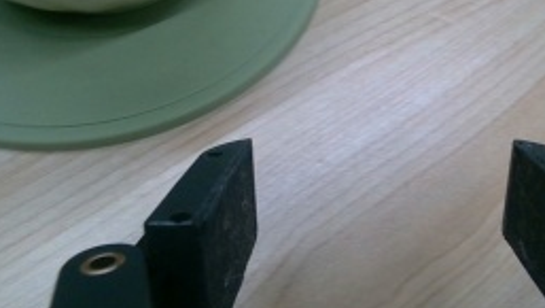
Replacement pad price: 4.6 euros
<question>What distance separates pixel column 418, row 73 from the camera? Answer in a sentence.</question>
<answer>Along the camera's viewing axis, pixel column 418, row 73 is 14.9 centimetres out.</answer>
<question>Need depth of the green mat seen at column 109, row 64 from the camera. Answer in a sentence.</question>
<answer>In this image, the depth of the green mat seen at column 109, row 64 is roughly 15.3 centimetres.</answer>
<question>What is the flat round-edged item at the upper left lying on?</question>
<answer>It is lying on a light surface with wood grain.</answer>
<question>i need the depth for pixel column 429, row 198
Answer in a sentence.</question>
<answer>The range from the camera to pixel column 429, row 198 is 12.7 centimetres.</answer>
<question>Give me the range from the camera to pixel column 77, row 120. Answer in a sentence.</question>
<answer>The photo places pixel column 77, row 120 at a depth of 14.4 centimetres.</answer>
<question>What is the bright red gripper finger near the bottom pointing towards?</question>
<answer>The finger is black, not red.</answer>
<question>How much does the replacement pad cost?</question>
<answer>4.6 euros</answer>
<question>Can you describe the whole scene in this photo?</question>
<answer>A close view shows a pale surface with wood grain, with part of a flat, round-edged green item at the upper left. Something pale rests on the green item and is mostly cut off by the top edge. Dark gripper fingers come into view at the bottom and at the right edge.</answer>
